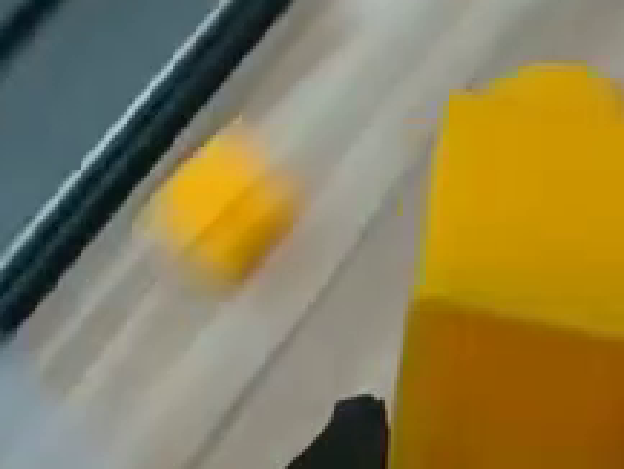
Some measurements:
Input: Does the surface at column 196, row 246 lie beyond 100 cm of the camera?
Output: Nope.
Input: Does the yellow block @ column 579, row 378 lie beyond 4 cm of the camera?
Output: Yep.
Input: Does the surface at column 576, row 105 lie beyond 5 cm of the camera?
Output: Yep.
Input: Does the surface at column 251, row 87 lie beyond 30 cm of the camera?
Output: Yep.
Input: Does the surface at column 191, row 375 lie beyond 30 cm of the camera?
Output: Yep.
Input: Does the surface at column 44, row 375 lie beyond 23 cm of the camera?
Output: Yep.
